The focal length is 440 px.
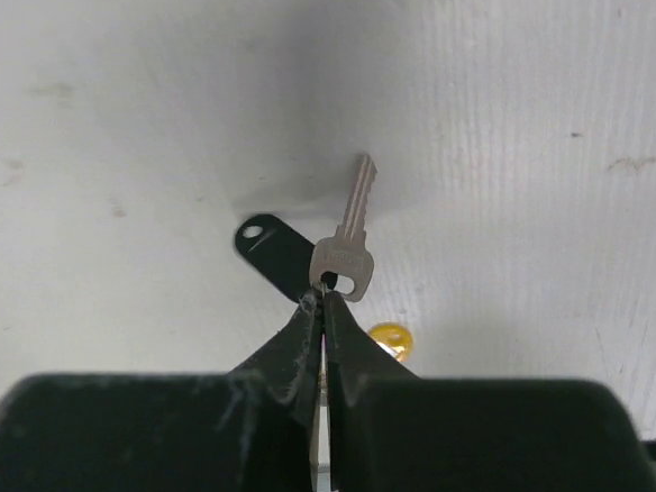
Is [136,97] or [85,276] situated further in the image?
[85,276]

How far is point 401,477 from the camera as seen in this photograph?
29mm

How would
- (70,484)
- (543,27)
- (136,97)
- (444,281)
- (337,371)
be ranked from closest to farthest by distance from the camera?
(70,484), (337,371), (543,27), (136,97), (444,281)

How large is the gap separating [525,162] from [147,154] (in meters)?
0.142

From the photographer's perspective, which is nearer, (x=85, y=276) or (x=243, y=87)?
(x=243, y=87)

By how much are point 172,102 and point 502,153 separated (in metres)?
0.121

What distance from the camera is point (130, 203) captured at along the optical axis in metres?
0.180

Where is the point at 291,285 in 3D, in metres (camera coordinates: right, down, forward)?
(-0.015, 0.016, 0.179)

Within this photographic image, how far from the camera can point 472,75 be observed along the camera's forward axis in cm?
14.6

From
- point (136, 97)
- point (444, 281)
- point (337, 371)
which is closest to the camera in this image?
point (337, 371)

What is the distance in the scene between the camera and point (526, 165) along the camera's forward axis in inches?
6.32

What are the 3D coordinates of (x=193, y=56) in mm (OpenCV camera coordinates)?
(-46, -65, 149)

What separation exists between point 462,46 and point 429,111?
0.074 feet

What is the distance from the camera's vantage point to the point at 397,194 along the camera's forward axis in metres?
0.170

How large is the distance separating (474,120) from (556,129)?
0.029m

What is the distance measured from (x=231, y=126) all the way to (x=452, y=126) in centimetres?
8.0

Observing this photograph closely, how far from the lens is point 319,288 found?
0.150 m

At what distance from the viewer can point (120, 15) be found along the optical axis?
144 millimetres

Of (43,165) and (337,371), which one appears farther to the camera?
(43,165)

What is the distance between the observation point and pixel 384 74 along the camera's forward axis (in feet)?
0.484

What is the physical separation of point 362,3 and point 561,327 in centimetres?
16.1

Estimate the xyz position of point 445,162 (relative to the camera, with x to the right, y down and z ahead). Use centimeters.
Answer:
(4.4, -3.1, 16.2)

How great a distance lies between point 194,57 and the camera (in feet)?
0.489
